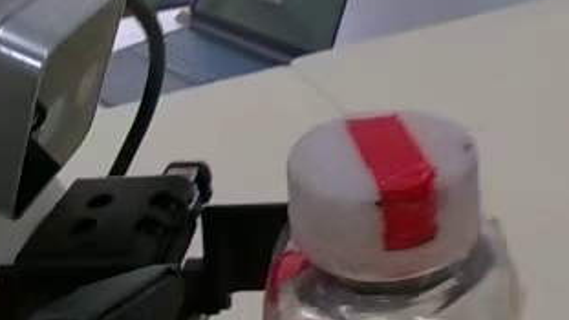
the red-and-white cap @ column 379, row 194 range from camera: 12.1 cm
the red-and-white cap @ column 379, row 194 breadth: 3.4 cm
